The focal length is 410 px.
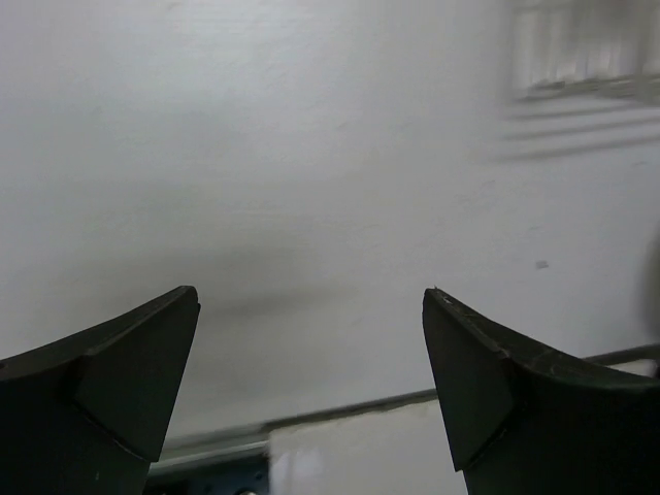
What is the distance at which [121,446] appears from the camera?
96 mm

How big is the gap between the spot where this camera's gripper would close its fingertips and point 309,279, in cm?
15.4

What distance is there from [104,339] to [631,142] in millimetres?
429

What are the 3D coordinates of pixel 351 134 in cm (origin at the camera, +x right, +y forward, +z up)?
(2.0, 28.3, 8.2)

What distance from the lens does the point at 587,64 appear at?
12.55 inches

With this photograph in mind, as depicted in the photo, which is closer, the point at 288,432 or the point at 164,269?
the point at 164,269

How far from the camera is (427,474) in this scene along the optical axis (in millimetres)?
387

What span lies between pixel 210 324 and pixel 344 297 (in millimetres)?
102

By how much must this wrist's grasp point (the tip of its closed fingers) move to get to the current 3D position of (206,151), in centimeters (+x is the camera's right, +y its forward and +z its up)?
(-6.9, 11.1, 8.1)

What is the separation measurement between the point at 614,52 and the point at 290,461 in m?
0.426

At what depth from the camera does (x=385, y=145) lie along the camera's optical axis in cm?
29.2

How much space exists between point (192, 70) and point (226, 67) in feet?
0.068

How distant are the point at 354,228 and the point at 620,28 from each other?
0.266 meters

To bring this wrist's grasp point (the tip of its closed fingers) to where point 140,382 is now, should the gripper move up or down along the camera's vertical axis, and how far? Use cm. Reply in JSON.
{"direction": "down", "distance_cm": 1.8}

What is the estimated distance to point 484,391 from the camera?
3.63 inches

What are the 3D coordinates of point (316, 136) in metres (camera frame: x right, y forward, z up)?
(-0.004, 0.276, 0.078)

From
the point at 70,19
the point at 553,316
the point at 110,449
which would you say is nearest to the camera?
the point at 110,449

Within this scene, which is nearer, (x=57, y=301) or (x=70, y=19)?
(x=70, y=19)

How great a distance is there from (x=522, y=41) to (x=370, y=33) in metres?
0.121

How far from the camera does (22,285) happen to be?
0.825ft

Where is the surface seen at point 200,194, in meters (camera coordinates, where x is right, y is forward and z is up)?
(-0.080, 0.266, 0.038)

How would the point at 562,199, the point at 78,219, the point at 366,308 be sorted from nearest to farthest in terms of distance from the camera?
the point at 78,219, the point at 366,308, the point at 562,199

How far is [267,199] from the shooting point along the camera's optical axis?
279mm

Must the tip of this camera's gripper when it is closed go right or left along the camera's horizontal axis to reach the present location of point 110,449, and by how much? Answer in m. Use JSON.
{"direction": "left", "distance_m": 0.043}

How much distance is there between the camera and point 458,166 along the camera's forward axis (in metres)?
0.312

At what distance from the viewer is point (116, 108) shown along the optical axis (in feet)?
0.787

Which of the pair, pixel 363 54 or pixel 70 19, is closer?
pixel 70 19
